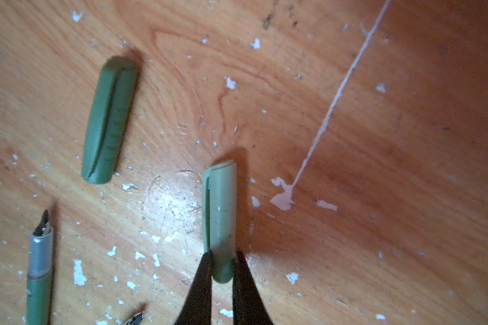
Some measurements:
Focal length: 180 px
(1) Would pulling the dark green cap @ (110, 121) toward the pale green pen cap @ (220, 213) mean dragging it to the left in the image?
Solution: No
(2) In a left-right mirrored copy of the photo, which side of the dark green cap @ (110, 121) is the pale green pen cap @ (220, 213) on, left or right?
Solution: Left
